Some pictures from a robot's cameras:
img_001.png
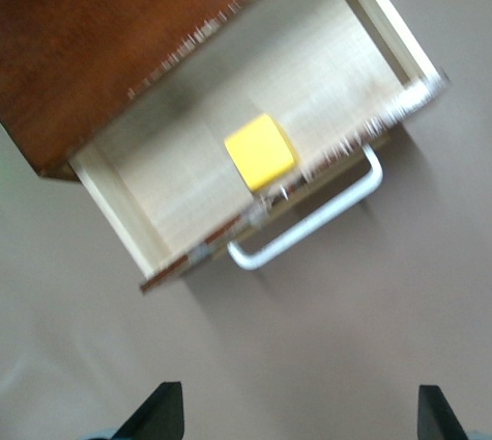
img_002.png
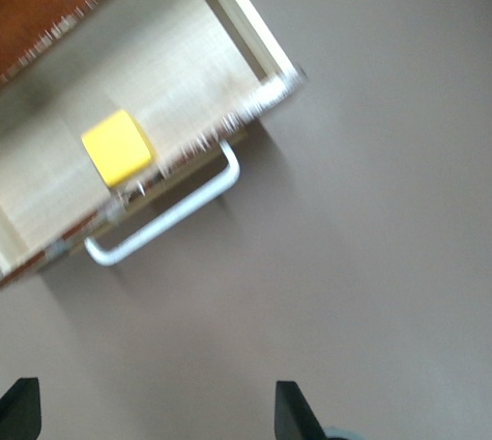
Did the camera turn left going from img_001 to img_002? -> no
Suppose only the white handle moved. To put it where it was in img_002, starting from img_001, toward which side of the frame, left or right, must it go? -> left
